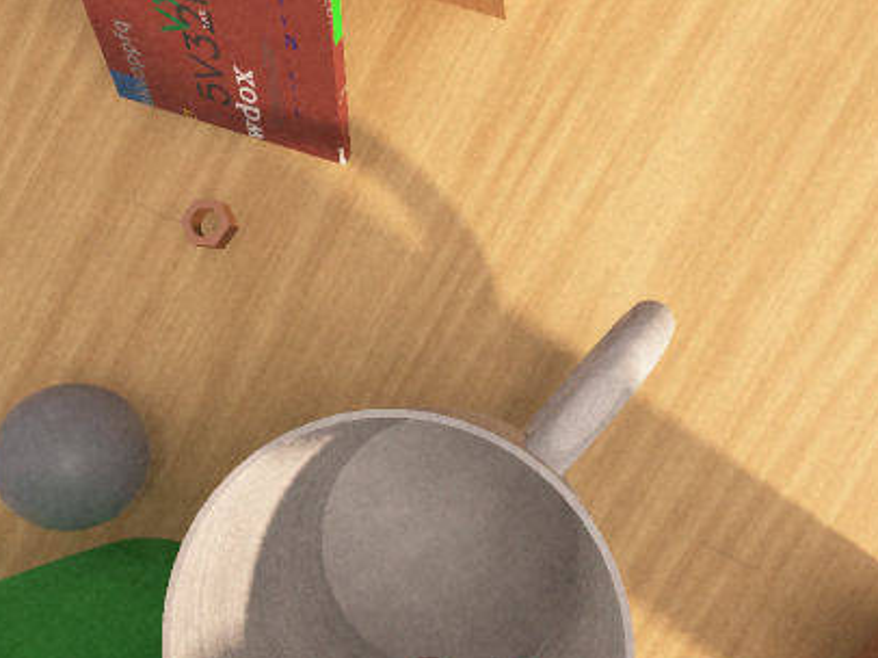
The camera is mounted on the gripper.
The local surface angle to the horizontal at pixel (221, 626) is 87 deg.
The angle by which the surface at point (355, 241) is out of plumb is 90 deg.
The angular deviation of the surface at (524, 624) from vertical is 90 deg.
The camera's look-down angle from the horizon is 82 deg.
